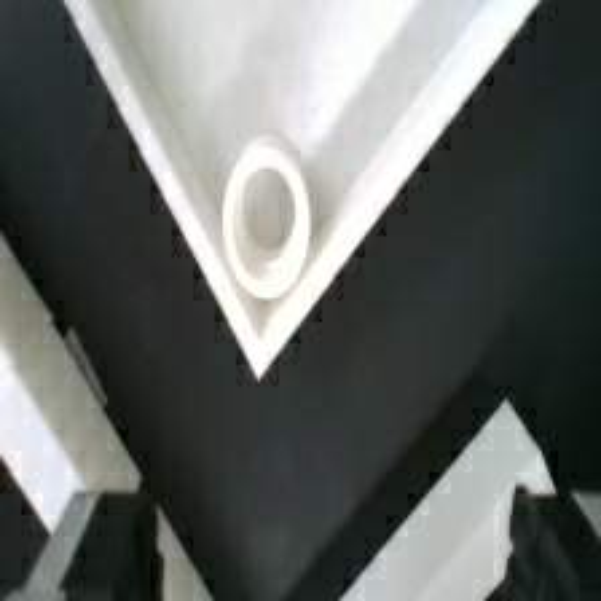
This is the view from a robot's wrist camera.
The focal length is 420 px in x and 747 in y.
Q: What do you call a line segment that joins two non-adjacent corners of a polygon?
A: It is called a diagonal.
Q: distance camera pixel x=159, y=103
Measure in cm.
A: 17.1
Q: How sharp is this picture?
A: Slightly blurry, with blocky compression marks.
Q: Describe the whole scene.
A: A white ring lies in the corner of a white tray on a dark surface. More white pieces show at the lower left and lower right, and dark gripper parts are visible in the bottom corners.
Q: If I'm looking through this camera, how far away is the spot near x=266, y=215, in cm?
A: 18.3
Q: what is distance of pixel x=280, y=529 to the camera
Measure in cm.
A: 21.0
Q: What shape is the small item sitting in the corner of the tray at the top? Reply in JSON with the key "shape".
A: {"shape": "ring"}
